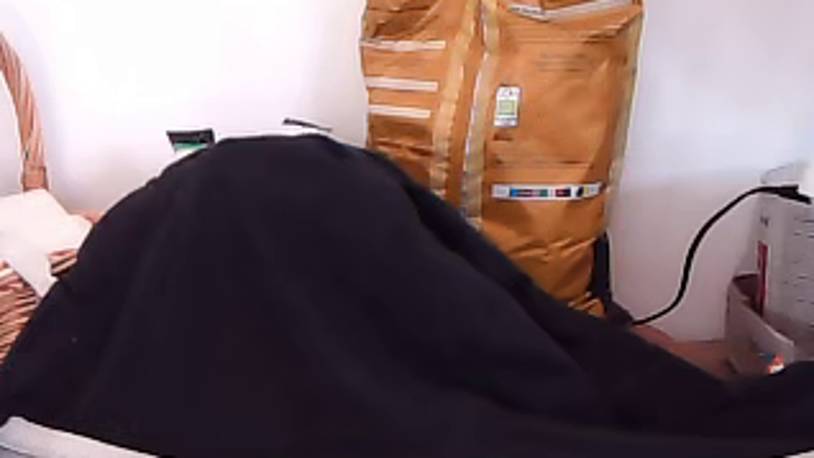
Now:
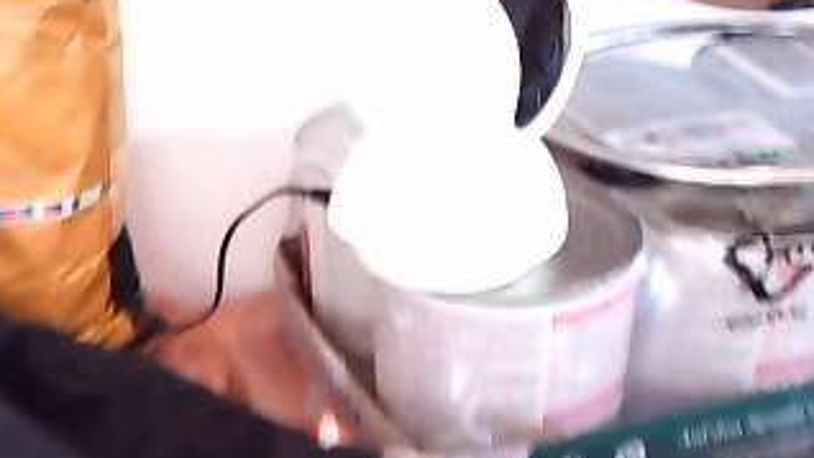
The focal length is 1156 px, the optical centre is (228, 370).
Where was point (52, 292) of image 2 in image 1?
[549, 261]
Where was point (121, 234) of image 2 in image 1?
[604, 238]
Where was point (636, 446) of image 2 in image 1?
out of view
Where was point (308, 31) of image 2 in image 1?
[781, 99]
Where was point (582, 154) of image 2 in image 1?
out of view
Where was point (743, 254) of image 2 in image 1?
out of view
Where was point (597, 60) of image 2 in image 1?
out of view
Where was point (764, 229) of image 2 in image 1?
out of view
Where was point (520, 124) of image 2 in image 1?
out of view
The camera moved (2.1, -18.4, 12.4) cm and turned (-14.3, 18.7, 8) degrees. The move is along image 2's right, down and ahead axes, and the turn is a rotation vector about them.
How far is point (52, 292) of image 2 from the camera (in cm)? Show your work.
Match in image 1: (549, 261)
Lens distortion: small
With the camera's turn undone = (549, 261) rotated by (14.3, -18.7, -8) degrees = (131, -55)
Disparity in y = -55 − 292 = -347 px
Pixels from centre = -55 − 370 = -425 px
Depth = (focal length × move down − pixels from centre × move ahead) ÷ disparity = (1156 × (-18.4) − (-425) × 12.4) ÷ (-347) = (-21270.4 − (-5270)) ÷ (-347) = -16000.4 ÷ (-347) = 46.1 cm
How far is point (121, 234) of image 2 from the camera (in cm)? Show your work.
Match in image 1: (604, 238)
Lens distortion: small
With the camera's turn undone = (604, 238) rotated by (14.3, -18.7, -8) degrees = (182, -83)
Disparity in y = -83 − 234 = -317 px
Pixels from centre = -83 − 370 = -453 px
Depth = (focal length × move down − pixels from centre × move ahead) ÷ disparity = (1156 × (-18.4) − (-453) × 12.4) ÷ (-317) = (-21270.4 − (-5617.2)) ÷ (-317) = -15653.2 ÷ (-317) = 49.4 cm
